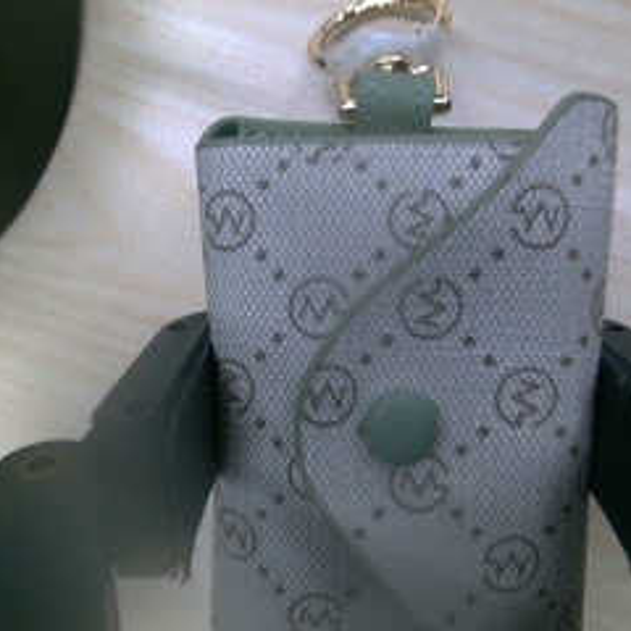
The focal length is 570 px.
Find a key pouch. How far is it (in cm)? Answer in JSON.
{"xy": [406, 395], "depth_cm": 7.7}
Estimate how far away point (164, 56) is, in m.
0.127
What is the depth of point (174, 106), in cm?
12.7
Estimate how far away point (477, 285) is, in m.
0.074
